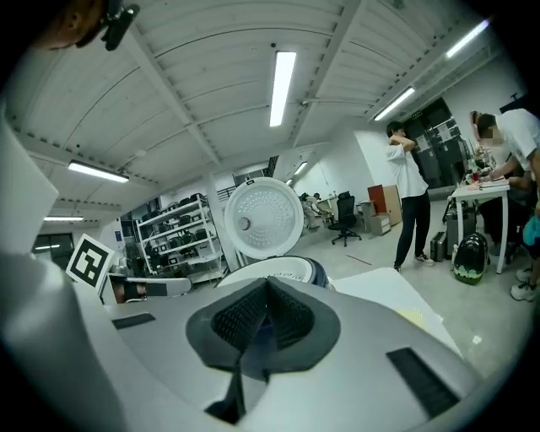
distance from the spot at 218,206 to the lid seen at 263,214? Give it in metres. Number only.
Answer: 2.973
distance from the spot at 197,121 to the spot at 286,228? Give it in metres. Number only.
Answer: 2.221
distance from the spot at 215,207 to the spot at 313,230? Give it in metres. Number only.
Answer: 3.059
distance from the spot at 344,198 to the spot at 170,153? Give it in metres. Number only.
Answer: 3.973
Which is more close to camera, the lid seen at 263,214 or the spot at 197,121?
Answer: lid seen at 263,214
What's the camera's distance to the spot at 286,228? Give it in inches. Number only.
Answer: 15.7
